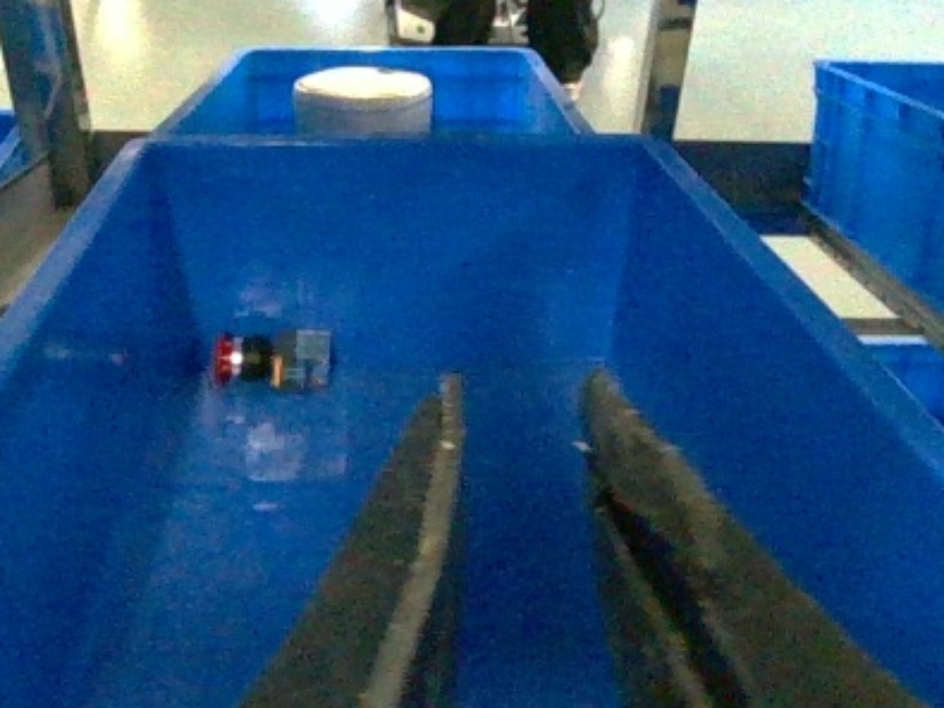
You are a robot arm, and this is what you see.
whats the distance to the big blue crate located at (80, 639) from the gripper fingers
Distance from the fingertips to the big blue crate located at (80, 639): 0.414 m.
